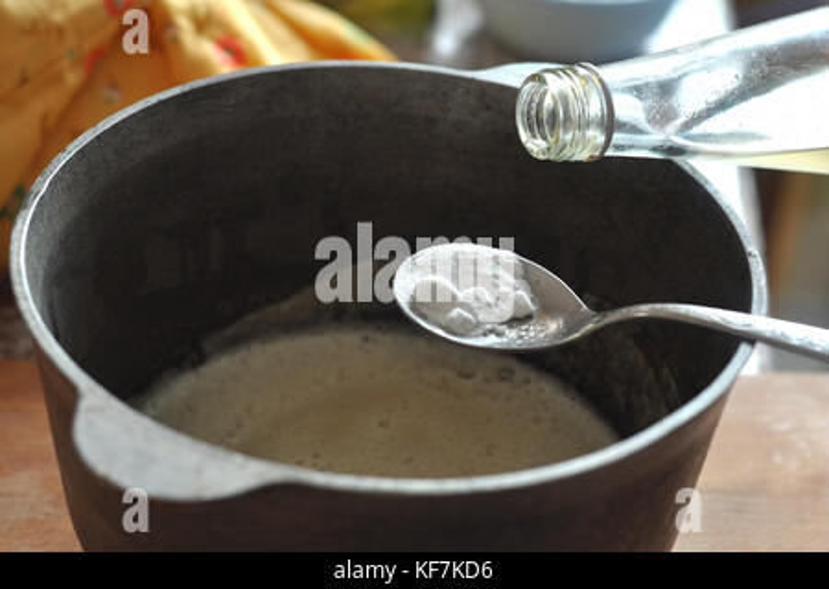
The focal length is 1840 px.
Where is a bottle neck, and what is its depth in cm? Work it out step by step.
Location: (566, 115)
Edges: (538, 72), (594, 159)
Apparent size = √((594 − 538)² + (159 − 72)²) = 103 px
Real size ≈ 3.0 cm
Depth = focal length × real size / apparent size = 1840 × 3.0 / 103 = 53.6 cm
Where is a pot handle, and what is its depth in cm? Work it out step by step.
Location: (159, 455)
Edges: (72, 424), (286, 481)
Apparent size = √((286 − 72)² + (481 − 424)²) = 221 px
Real size ≈ 5.2 cm
Depth = focal length × real size / apparent size = 1840 × 5.2 / 221 = 43.3 cm
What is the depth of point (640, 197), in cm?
57.5
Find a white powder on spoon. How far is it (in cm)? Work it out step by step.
Location: (467, 289)
Edges: (396, 278), (535, 299)
Apparent size = √((535 − 396)² + (299 − 278)²) = 141 px
Real size ≈ 4.4 cm
Depth = focal length × real size / apparent size = 1840 × 4.4 / 141 = 57.4 cm
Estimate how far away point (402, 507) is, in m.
0.429
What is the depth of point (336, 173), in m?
0.608
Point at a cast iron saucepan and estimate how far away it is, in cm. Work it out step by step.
Location: (249, 245)
Edges: (11, 267), (747, 345)
Apparent size = √((747 − 11)² + (345 − 267)²) = 740 px
Real size ≈ 23.1 cm
Depth = focal length × real size / apparent size = 1840 × 23.1 / 740 = 57.4 cm
